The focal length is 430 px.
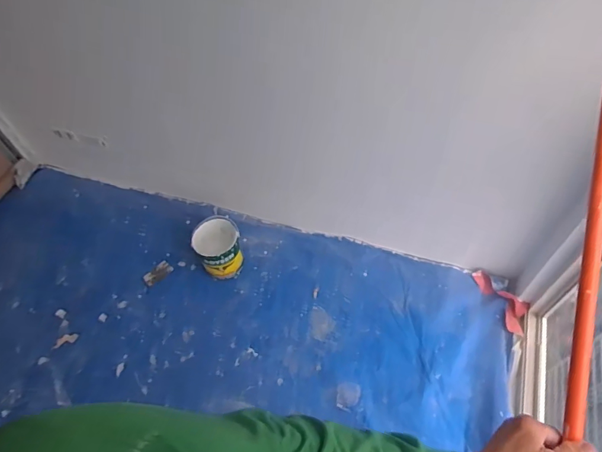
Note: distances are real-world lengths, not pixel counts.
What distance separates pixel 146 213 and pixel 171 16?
2.701 ft

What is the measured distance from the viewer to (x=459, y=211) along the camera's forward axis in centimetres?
162.8

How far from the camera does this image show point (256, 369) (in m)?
1.529

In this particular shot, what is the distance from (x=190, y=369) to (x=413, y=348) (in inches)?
31.46

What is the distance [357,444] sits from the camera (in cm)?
44.2

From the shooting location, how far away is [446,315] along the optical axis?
5.146ft

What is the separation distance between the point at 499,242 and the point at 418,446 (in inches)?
50.18

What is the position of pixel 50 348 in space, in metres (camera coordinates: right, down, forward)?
(-0.901, 0.442, 1.595)

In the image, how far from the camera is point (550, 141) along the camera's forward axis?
134.5 centimetres

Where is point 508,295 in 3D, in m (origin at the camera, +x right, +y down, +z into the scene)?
(0.759, 0.255, 1.524)

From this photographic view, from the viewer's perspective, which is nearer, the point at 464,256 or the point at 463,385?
the point at 463,385

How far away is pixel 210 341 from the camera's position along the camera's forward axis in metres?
1.599

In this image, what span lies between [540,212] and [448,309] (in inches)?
18.68

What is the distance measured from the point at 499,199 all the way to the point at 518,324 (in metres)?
0.450

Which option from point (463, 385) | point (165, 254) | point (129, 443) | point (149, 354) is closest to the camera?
point (129, 443)

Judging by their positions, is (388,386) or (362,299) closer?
(388,386)

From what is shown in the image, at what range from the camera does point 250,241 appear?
1.814 meters

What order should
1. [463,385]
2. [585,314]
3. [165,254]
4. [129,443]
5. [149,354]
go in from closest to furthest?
1. [129,443]
2. [585,314]
3. [463,385]
4. [149,354]
5. [165,254]

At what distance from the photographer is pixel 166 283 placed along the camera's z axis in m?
1.735

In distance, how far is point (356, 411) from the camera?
1.414 m

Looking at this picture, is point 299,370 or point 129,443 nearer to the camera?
point 129,443

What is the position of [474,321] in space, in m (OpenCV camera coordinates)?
(0.634, 0.348, 1.528)

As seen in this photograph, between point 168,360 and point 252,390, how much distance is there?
331 millimetres
